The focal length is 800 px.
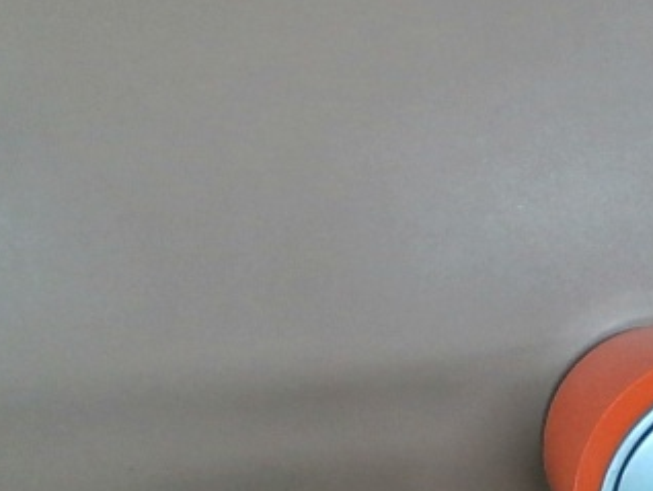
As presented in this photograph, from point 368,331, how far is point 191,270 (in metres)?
0.146

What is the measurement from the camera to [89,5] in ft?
2.156

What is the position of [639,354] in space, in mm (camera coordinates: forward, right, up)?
(473, 196, -68)

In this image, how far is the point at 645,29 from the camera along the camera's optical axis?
1.900 ft

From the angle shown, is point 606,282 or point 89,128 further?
point 89,128

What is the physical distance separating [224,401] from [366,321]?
129mm

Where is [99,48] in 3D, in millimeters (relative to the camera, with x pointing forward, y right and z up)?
(655, -171, 150)

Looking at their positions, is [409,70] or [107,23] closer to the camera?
[409,70]

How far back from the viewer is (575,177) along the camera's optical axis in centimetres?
58.6

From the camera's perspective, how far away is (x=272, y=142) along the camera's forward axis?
0.629 metres

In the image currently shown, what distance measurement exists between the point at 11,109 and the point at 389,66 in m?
0.297

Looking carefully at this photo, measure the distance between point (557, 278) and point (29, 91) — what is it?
0.433 metres

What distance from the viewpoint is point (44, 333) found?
2.162 feet

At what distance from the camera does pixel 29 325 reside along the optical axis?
66.1 cm

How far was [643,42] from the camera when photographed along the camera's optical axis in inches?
22.81

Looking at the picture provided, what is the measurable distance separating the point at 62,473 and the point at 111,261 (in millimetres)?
174

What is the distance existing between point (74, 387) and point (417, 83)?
14.12 inches

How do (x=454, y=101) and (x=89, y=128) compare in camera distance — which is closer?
(x=454, y=101)

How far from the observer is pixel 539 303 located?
589 millimetres

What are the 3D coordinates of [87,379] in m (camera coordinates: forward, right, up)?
(0.652, -0.186, -0.107)

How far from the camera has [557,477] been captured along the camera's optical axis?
0.502 metres
